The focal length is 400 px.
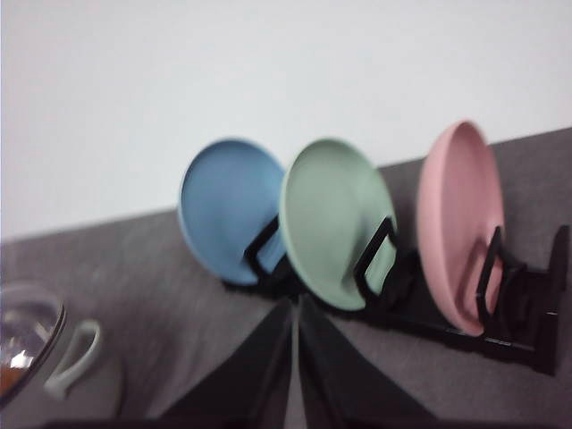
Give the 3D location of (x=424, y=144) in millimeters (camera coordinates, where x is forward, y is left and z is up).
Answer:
(725, -235, 124)

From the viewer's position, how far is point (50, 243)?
35.75 inches

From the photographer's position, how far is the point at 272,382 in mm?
79

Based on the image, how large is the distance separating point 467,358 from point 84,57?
2.561 ft

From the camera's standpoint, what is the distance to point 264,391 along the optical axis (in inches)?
2.93

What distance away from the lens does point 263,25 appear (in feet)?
2.18

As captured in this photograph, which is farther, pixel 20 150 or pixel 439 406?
pixel 20 150

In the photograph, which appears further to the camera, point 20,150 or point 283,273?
point 20,150

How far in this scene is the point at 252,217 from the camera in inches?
22.91

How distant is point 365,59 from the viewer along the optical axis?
0.66 meters

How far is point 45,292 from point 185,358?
177 mm

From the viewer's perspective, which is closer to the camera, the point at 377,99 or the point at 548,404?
the point at 548,404

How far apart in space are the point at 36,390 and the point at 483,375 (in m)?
0.40

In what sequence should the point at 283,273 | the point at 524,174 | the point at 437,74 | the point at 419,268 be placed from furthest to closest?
the point at 437,74 > the point at 524,174 > the point at 283,273 > the point at 419,268

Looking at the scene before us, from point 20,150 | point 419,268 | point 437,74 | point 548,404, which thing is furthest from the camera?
point 20,150

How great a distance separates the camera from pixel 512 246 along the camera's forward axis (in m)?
0.50

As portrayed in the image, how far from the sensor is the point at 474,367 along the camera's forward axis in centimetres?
38.4

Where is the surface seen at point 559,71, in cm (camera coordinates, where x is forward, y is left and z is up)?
(63.6, -41.6, 22.2)

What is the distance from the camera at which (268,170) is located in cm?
59.1

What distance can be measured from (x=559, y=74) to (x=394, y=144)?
0.891ft

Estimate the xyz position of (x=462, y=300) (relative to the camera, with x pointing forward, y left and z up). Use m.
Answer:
(0.345, -0.143, -0.074)

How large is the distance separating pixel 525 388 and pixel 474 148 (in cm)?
22.9

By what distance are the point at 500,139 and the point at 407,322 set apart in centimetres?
44.1
